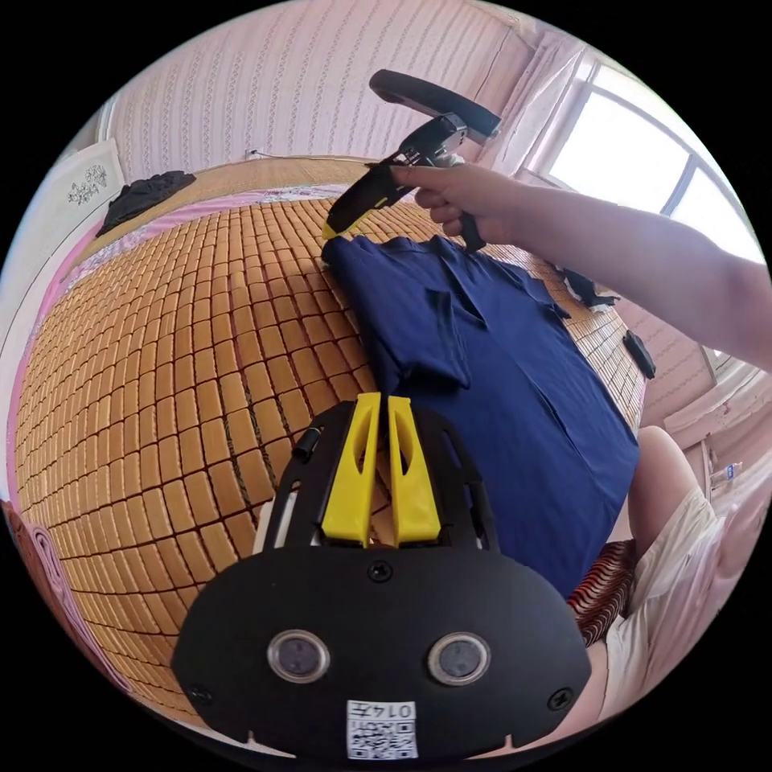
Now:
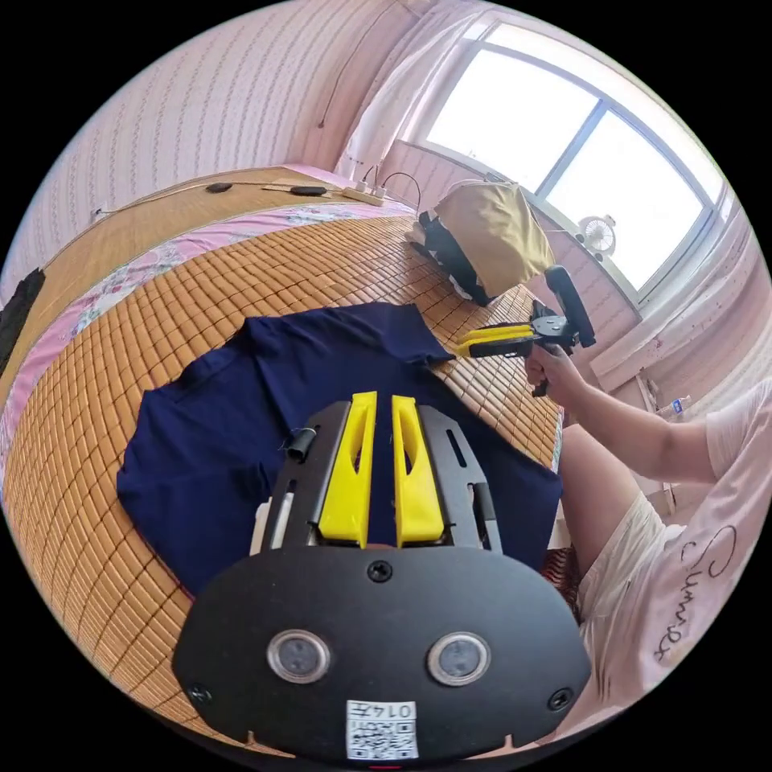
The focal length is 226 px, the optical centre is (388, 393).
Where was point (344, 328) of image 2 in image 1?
[503, 271]
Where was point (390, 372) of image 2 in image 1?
[533, 305]
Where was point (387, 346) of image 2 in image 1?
[530, 292]
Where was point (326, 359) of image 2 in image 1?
[494, 282]
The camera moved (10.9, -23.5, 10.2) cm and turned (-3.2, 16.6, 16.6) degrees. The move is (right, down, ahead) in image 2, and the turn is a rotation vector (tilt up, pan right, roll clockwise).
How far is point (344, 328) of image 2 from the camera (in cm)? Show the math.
In image 1: (503, 271)
Lens distortion: too large to triangulate
Depth ≈ 35.0 cm
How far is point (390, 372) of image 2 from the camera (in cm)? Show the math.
In image 1: (533, 305)
Lens distortion: too large to triangulate
Depth ≈ 34.2 cm
